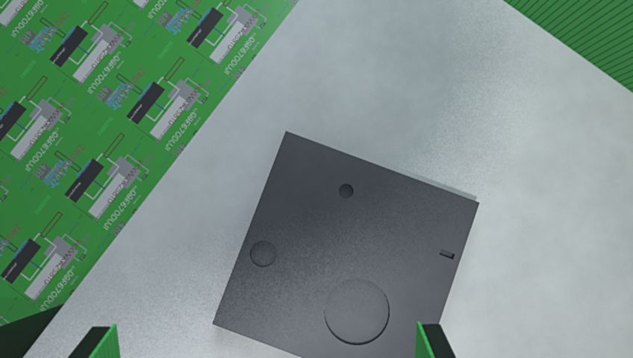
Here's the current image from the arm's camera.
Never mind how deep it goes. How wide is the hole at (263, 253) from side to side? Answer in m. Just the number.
0.020

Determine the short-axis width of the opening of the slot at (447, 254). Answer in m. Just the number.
0.005

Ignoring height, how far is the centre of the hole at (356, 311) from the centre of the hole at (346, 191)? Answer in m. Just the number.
0.094

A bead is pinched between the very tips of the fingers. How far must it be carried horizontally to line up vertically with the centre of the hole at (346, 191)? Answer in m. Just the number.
0.065

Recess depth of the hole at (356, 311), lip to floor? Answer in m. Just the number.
0.005

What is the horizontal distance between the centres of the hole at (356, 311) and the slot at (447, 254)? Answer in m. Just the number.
0.084

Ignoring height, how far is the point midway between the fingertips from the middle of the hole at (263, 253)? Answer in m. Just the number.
0.023

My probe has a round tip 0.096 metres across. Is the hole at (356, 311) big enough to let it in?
no

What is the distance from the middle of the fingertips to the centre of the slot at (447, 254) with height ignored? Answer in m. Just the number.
0.121

